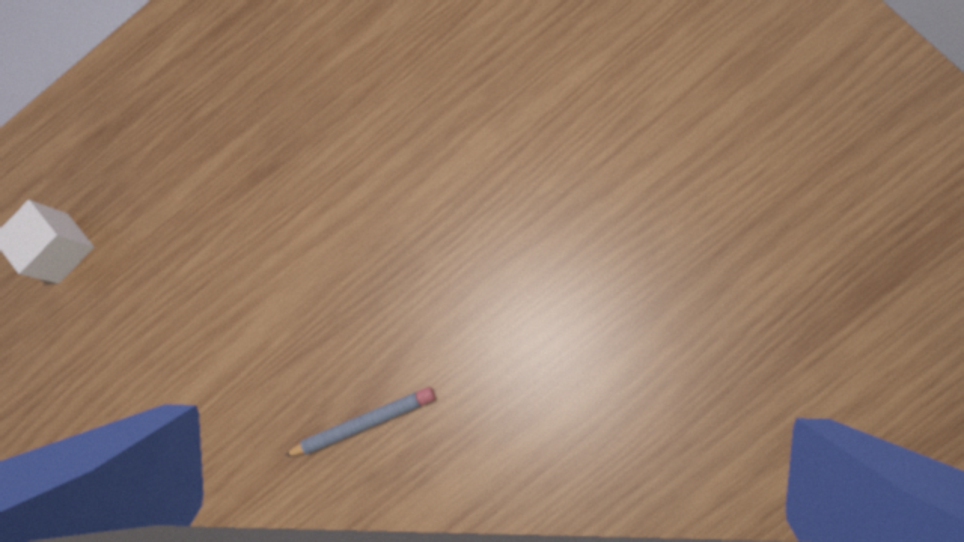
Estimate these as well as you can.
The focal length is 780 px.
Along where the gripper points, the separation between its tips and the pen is 27 cm.
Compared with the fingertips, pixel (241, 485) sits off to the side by 14 cm to the left.
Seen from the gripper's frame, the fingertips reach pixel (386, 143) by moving 6 cm to the left, 4 cm up and 33 cm forward.
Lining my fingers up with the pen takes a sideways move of 7 cm to the left.
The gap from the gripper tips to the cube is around 41 cm.
